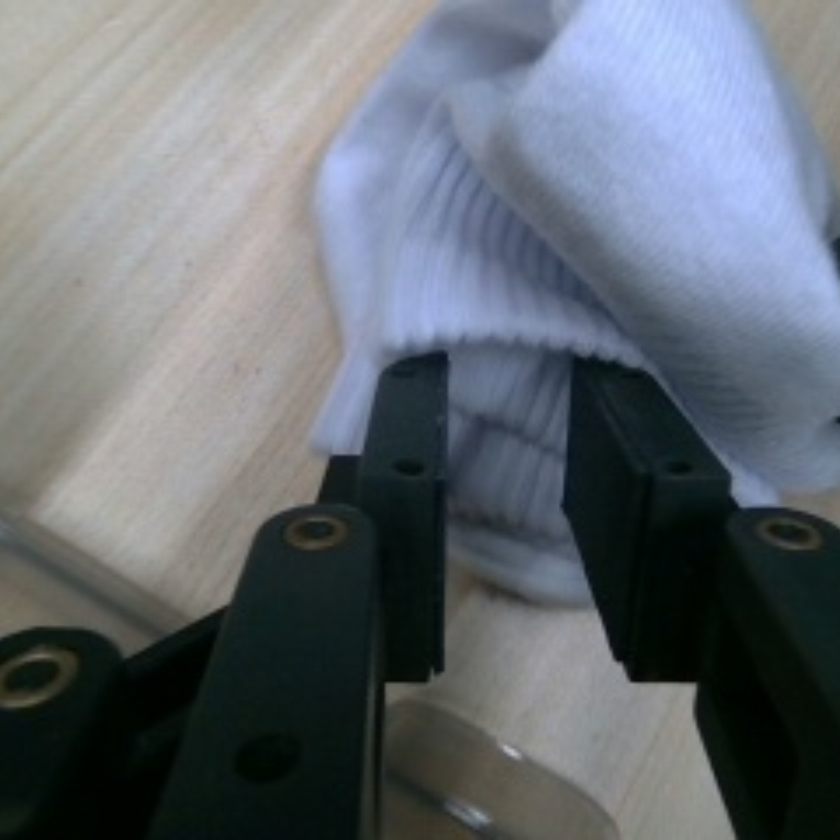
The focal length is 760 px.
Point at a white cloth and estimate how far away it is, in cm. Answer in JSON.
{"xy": [579, 204], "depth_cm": 8.7}
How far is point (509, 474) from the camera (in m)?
0.11
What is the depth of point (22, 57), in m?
0.13
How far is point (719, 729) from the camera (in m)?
0.07
